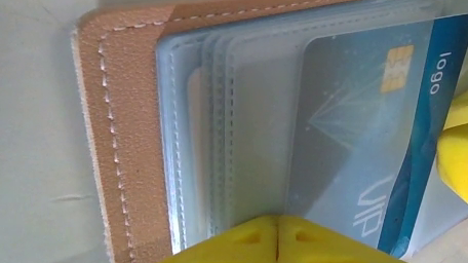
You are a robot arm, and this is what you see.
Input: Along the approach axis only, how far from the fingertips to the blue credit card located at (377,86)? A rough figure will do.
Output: 0.02 meters
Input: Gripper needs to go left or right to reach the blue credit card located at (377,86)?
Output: right
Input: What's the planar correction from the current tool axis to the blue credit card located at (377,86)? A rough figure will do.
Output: right by 0.02 meters; up by 0.03 meters
